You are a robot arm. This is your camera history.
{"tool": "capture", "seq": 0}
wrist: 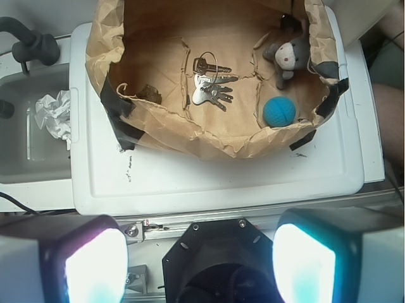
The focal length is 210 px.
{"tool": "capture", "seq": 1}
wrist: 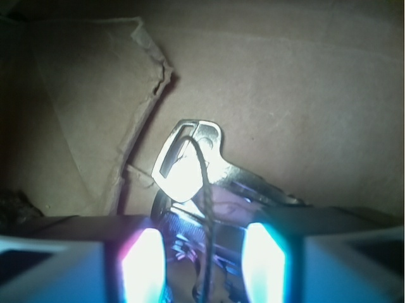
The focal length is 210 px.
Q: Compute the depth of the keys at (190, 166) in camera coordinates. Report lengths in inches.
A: Approx. 2.9 in
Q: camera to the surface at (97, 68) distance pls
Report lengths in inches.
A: Approx. 3.3 in
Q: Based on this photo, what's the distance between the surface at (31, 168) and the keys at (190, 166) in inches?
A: Approx. 3.0 in
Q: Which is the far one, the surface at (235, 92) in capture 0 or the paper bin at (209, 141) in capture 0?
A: The surface at (235, 92) in capture 0
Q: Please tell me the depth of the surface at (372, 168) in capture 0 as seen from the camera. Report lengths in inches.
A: Approx. 11.1 in
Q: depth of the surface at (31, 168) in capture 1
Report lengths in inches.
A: Approx. 3.6 in
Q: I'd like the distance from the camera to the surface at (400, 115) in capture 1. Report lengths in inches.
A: Approx. 2.3 in
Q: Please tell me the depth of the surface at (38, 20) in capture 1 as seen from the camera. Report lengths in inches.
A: Approx. 3.8 in
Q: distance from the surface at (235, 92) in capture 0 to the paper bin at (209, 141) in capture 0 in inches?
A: Approx. 6.4 in
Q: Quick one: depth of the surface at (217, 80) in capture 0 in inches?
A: Approx. 11.6 in
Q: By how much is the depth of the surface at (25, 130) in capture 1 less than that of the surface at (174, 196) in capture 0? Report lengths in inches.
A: 7.4 in
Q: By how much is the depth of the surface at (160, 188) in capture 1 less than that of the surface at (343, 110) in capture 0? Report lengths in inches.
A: 8.4 in
